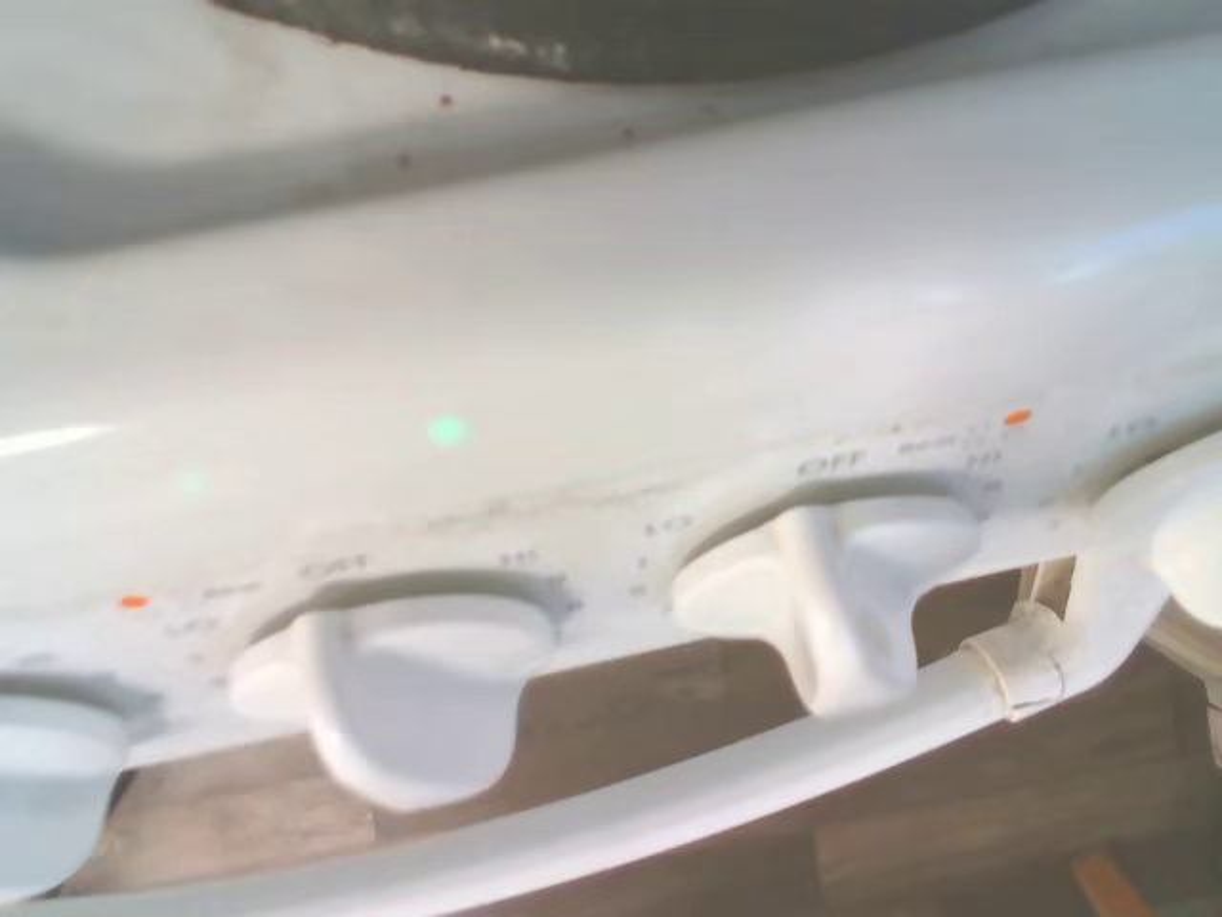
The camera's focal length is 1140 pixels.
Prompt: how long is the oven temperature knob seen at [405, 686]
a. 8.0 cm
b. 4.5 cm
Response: b

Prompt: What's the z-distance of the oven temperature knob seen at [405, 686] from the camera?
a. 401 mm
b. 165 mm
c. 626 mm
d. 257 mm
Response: b

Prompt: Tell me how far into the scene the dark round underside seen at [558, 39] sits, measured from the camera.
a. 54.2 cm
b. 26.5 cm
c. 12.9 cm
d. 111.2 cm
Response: c

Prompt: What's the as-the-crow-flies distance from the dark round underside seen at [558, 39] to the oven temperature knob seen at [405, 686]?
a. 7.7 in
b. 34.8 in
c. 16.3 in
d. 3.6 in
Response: d

